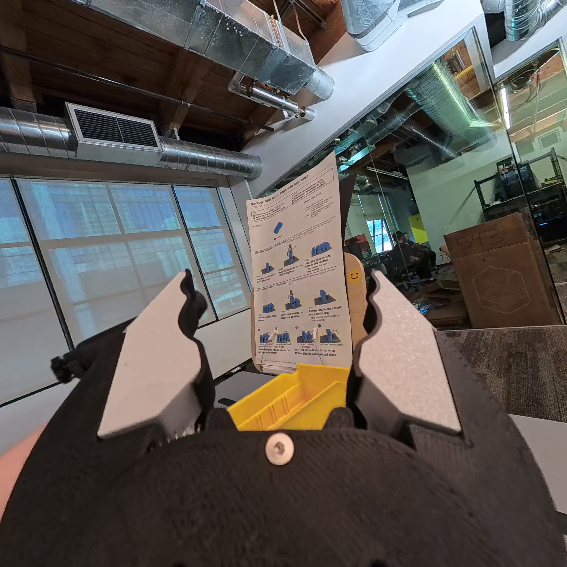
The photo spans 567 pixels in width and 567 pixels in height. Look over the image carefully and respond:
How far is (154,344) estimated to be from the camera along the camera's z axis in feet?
0.262

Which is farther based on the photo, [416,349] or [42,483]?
[416,349]

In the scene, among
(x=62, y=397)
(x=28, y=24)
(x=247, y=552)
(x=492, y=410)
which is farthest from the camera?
(x=62, y=397)

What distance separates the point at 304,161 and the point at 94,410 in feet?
11.328

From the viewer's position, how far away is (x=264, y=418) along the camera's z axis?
313 millimetres

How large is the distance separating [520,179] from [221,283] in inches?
234.91

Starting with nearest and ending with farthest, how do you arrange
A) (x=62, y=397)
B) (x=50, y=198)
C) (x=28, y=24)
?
(x=28, y=24), (x=62, y=397), (x=50, y=198)

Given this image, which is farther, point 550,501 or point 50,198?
point 50,198

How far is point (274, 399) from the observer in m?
0.333

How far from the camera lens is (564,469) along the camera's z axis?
0.955ft

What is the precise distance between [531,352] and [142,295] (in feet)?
12.024

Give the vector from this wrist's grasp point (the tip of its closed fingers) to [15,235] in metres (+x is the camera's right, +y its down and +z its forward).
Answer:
(-2.539, -0.442, 2.102)

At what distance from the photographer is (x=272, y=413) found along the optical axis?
324mm

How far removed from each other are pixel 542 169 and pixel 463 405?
7.057m

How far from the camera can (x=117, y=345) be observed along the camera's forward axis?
79 millimetres

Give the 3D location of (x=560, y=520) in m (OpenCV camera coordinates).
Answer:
(0.288, 0.246, 0.247)

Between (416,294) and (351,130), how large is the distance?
3.098m

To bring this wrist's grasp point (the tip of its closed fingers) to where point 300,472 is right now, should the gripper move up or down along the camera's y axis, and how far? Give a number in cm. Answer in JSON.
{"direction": "down", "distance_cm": 5.0}

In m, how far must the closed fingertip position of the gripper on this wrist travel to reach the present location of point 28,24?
3.093

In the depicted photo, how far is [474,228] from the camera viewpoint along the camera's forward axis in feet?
6.901

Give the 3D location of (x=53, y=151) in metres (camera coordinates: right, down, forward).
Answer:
(-1.946, -1.122, 2.016)

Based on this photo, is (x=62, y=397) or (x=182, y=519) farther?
(x=62, y=397)

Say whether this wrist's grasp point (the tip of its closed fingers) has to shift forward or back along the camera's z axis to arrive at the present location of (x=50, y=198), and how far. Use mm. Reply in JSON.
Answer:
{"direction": "forward", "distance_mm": 2331}

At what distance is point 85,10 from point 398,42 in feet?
8.242

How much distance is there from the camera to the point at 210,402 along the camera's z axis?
0.257ft

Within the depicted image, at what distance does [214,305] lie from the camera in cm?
344.4

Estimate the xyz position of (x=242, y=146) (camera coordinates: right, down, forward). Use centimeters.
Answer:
(-64.8, -214.8, 374.1)
